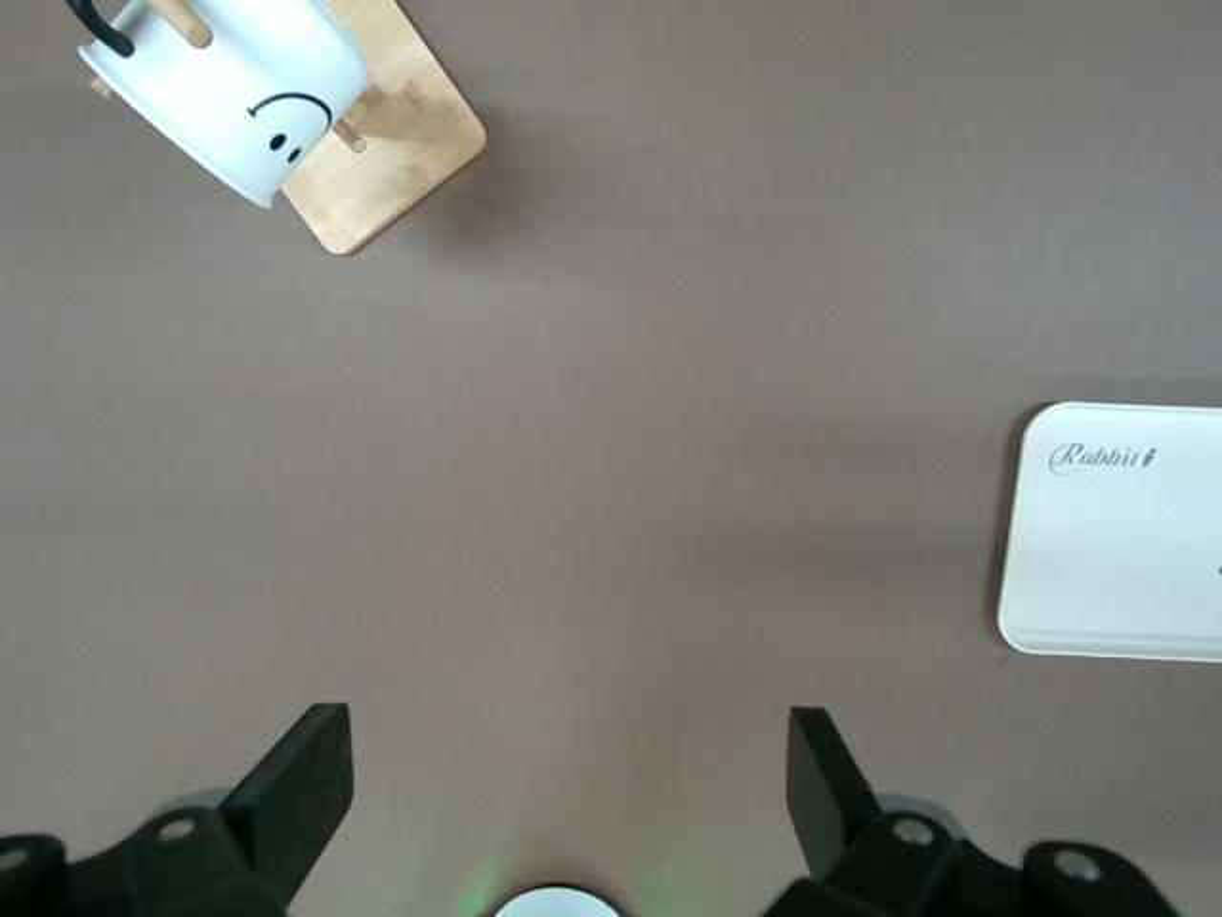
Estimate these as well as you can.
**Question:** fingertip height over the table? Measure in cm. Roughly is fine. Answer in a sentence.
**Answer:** The tool tip's height over the table is 47 cm.

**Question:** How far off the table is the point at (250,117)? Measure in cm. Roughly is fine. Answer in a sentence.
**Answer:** Relative to the table, the height of the point at (250,117) is 28 cm.

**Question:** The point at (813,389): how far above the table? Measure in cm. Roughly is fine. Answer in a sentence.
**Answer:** Measured up from the table, the point at (813,389) is at 0 cm.

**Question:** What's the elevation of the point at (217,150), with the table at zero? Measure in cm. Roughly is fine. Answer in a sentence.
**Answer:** Relative to the table, the height of the point at (217,150) is 28 cm.

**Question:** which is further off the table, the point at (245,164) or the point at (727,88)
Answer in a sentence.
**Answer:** The one that's higher is the point at (245,164).

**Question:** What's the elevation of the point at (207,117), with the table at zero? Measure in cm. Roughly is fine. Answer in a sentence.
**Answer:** Measured up from the table, the point at (207,117) is at 29 cm.

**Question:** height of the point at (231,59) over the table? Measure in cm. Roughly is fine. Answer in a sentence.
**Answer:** Measured up from the table, the point at (231,59) is at 29 cm.

